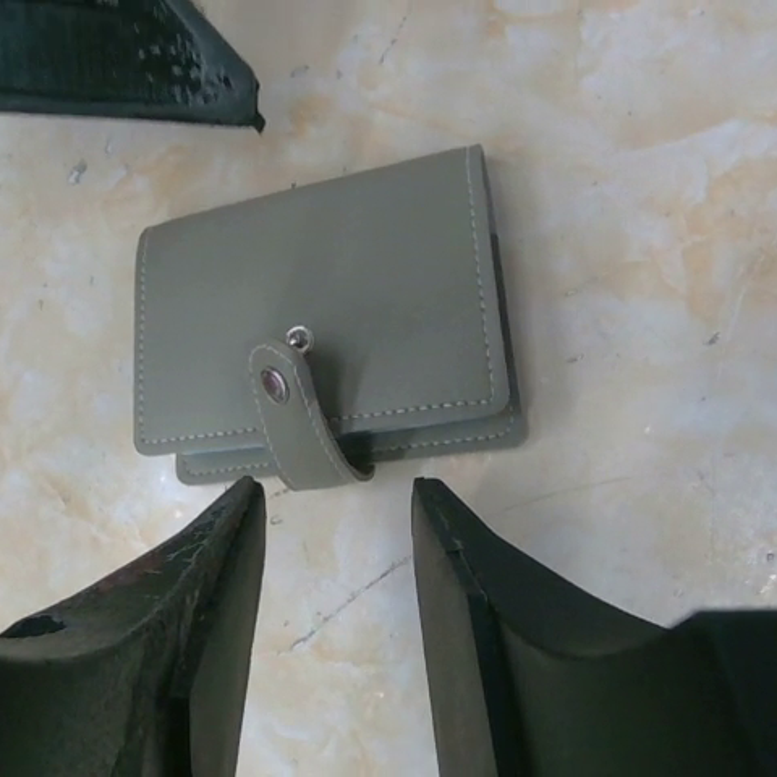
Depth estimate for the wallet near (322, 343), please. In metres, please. About 0.18 m
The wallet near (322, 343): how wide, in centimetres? About 10 cm
